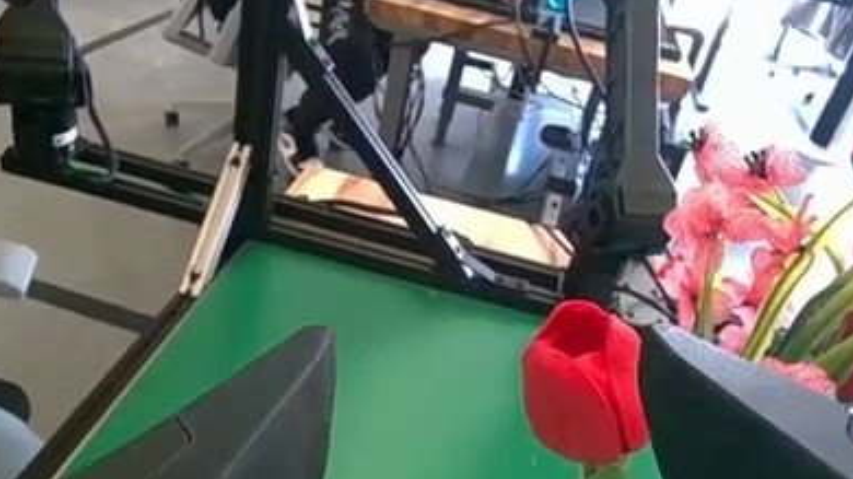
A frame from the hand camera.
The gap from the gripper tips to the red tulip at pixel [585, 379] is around 6.2 cm.
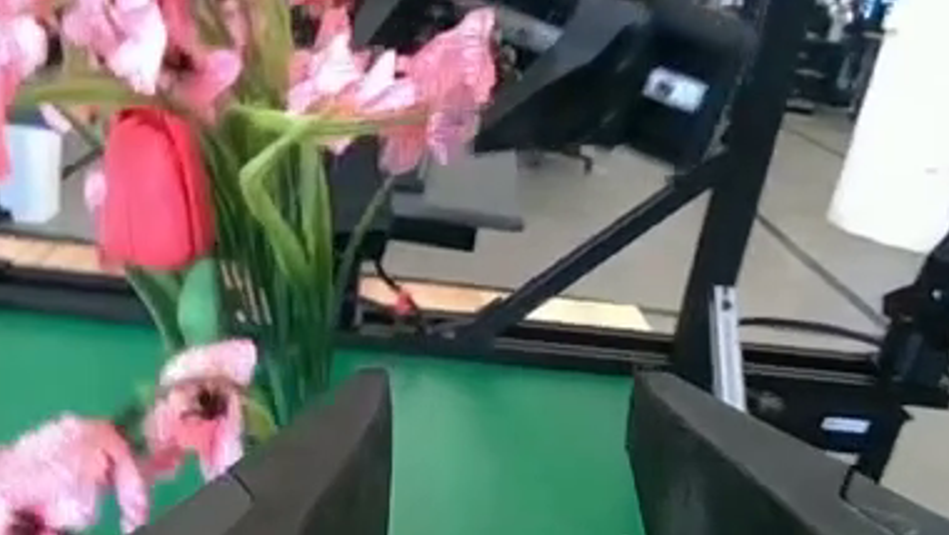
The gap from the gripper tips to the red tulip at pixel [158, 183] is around 13.2 cm.
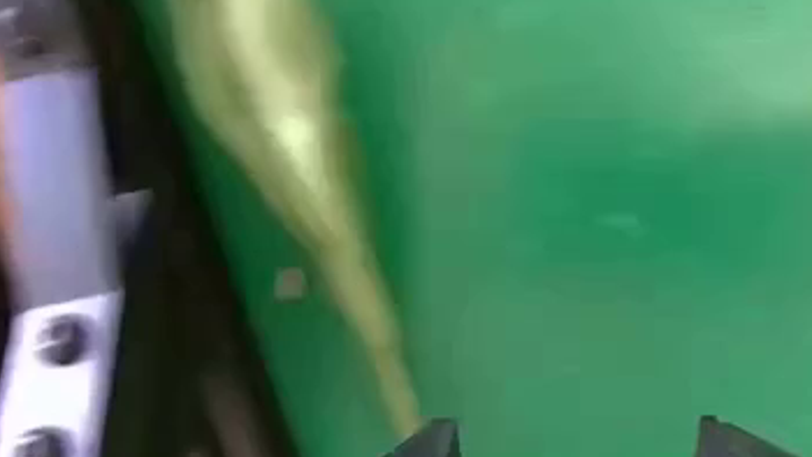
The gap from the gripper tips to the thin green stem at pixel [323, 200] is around 8.1 cm.
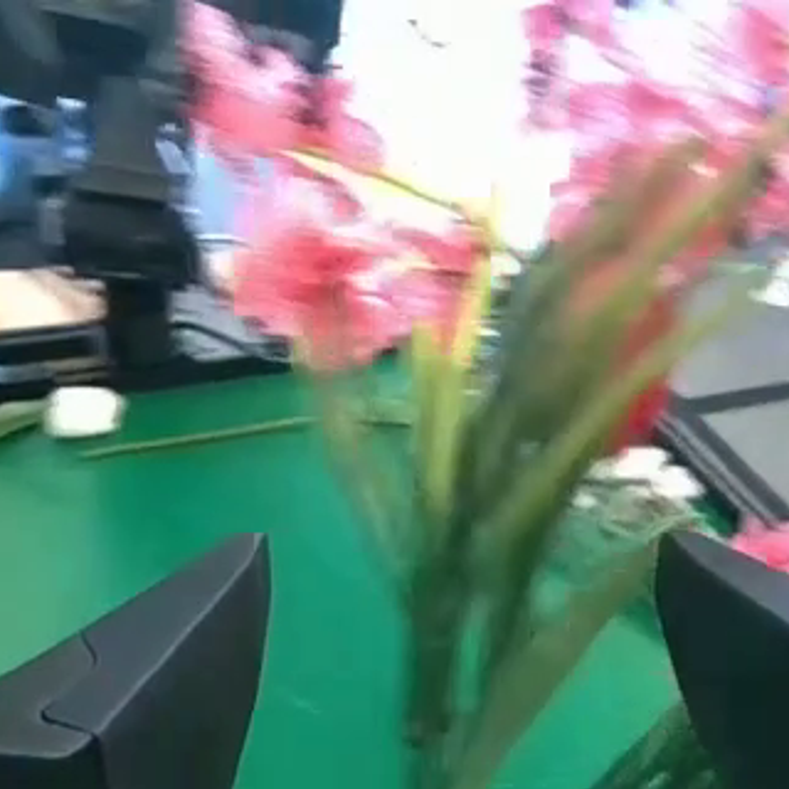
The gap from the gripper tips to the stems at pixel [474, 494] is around 6.5 cm.
